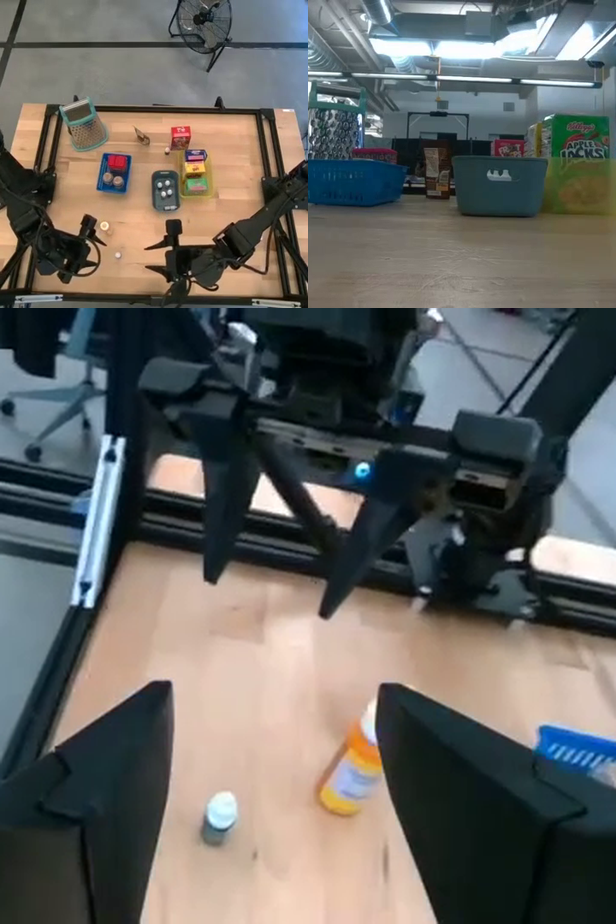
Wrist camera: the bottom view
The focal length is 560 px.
1. At what distance from the camera does the bottle at pixel column 357, row 768 appear, in cm? Roughly is fine. Tell me briefly.
About 35 centimeters from the camera.
2. The bottle at pixel column 357, row 768, relative to the gripper: left side or right side? Tell me briefly.
That's right.
